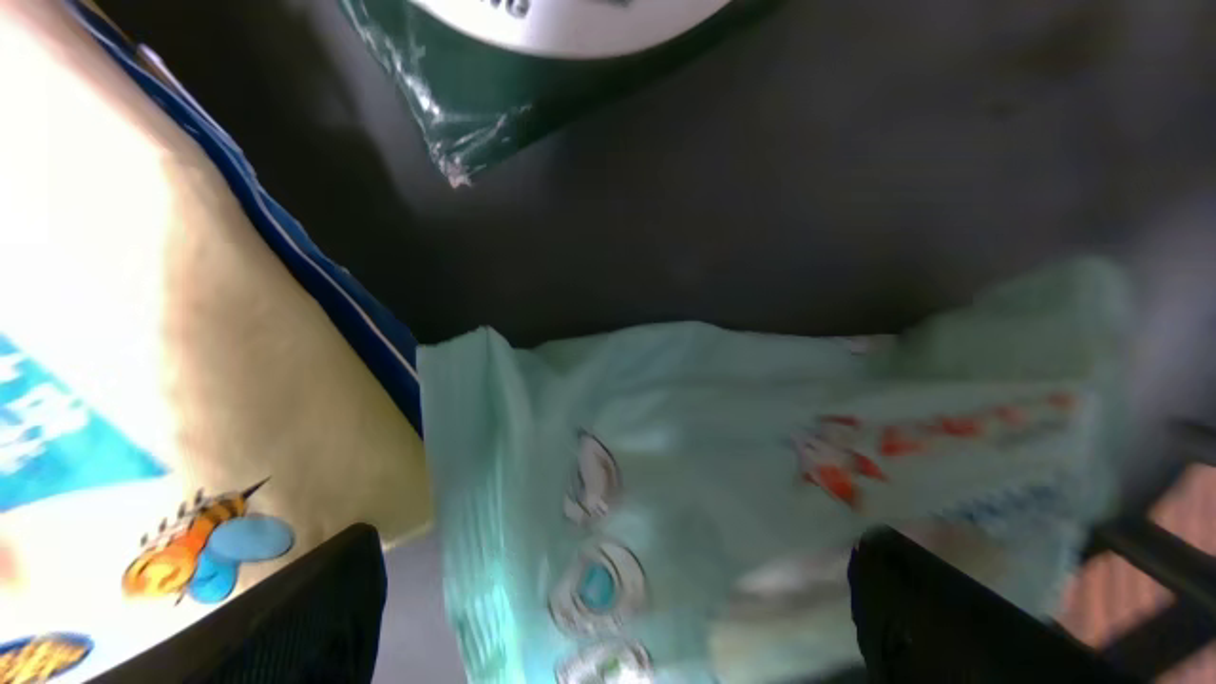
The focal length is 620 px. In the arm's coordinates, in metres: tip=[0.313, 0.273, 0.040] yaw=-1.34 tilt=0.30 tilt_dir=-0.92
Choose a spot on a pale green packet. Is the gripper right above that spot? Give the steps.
Pale green packet: at (648, 449)
Going straight down, the gripper lands at: (607, 561)
Error right in the image: about 0.006 m
Error up in the image: about 0.018 m
Image right, in the arm's axes = (cos(yaw), sin(yaw)) = (cos(-1.34), sin(-1.34)) = (0.229, -0.973)
Image up, in the arm's axes = (-sin(yaw), cos(yaw)) = (0.973, 0.229)
Move = error right * image right + error up * image up = 0.006 * (0.229, -0.973) + 0.018 * (0.973, 0.229) = (0.019, -0.002) m
Target = tip + move = (0.313, 0.273) + (0.019, -0.002) = (0.332, 0.271) m
Distance to move = sqrt(0.019^2 + (-0.002)^2) = 0.019 m
Lined up (within 0.02 m)? 0.019 < 0.02, so yes
